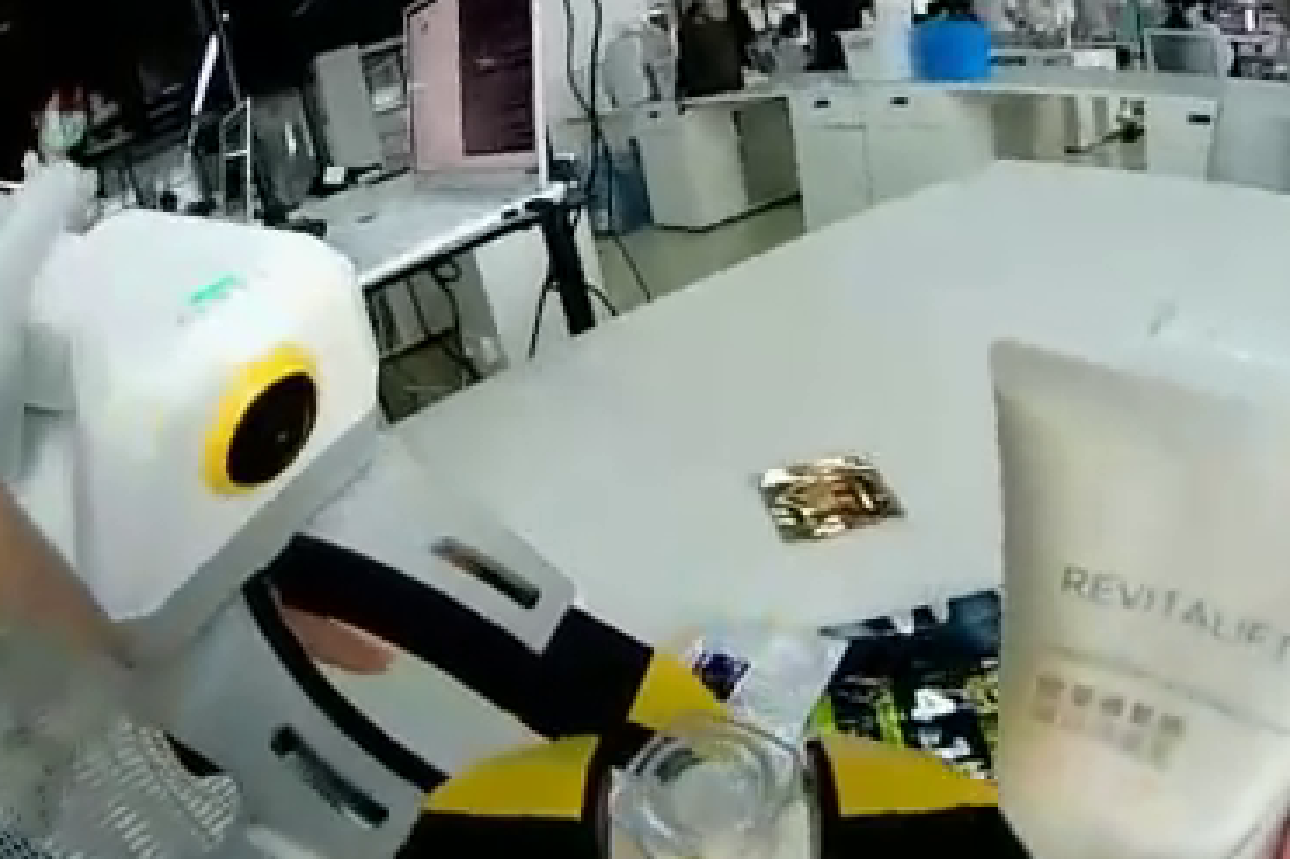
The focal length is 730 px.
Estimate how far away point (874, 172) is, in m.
2.76
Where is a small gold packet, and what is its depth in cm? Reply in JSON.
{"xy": [832, 502], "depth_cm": 37.4}
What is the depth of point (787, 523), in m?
0.36
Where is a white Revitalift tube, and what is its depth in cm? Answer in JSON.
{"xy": [1190, 631], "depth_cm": 7.0}
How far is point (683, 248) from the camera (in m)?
3.52
